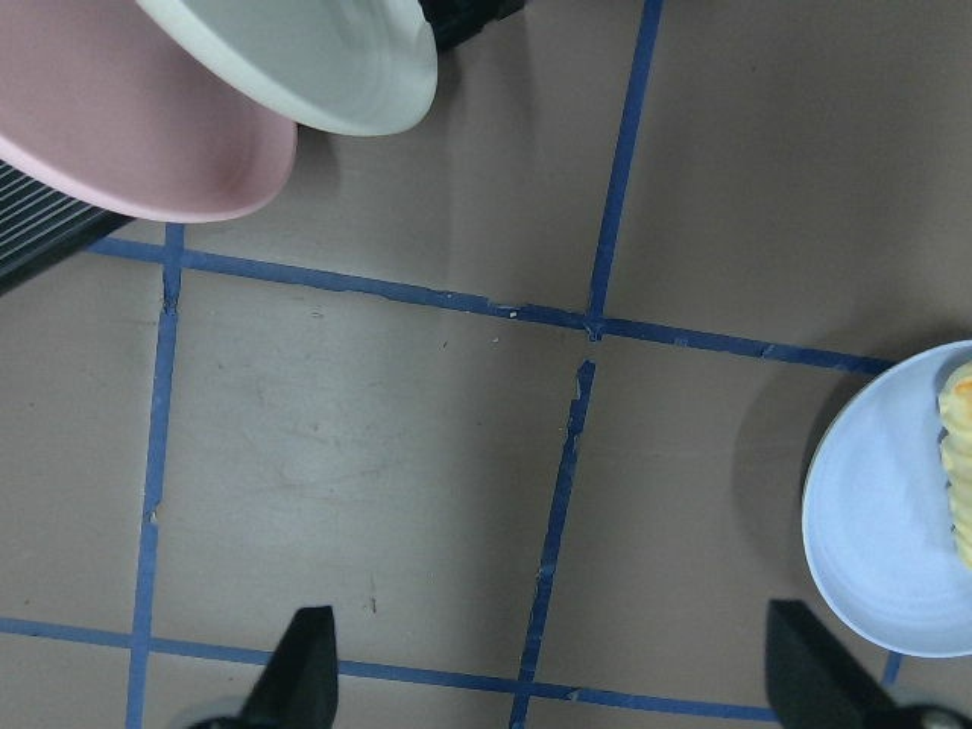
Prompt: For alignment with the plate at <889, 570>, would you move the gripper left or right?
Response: Confirmed: right.

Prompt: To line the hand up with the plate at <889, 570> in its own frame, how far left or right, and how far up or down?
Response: Go 0.242 m to the right and 0.102 m down.

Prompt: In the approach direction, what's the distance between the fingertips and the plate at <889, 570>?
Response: I'd say 0.277 m.

